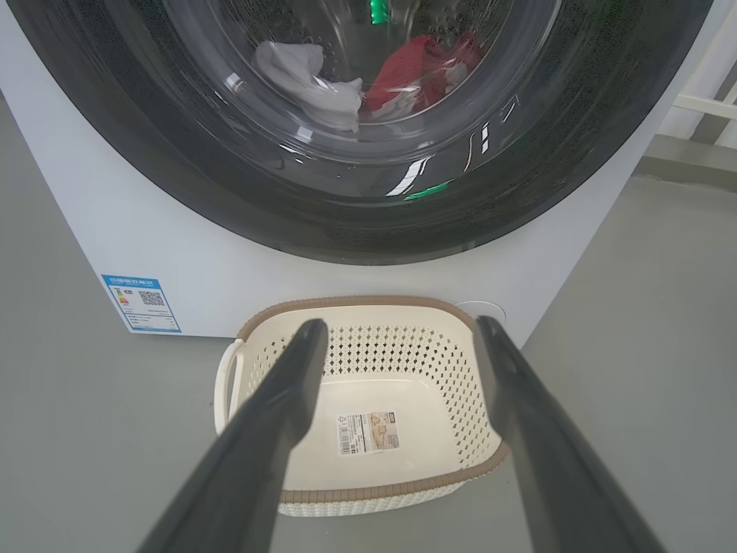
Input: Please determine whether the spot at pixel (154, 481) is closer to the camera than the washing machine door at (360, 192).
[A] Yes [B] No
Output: B
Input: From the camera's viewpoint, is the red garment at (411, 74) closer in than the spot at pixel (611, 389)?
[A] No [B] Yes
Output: B
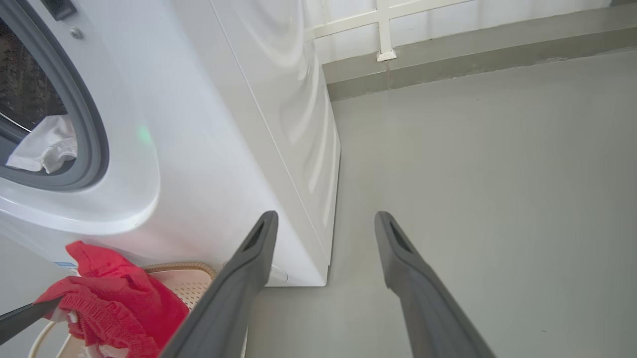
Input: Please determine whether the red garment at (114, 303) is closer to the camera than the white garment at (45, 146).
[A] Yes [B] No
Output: A
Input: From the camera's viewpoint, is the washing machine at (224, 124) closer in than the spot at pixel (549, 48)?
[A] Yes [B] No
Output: A
